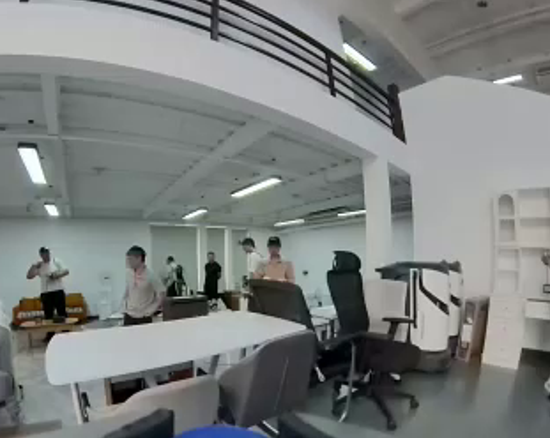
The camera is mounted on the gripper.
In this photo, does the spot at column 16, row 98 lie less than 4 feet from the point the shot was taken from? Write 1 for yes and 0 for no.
0
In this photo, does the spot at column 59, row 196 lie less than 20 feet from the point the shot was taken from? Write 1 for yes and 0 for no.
1
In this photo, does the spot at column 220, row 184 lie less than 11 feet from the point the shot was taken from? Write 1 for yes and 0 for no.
0
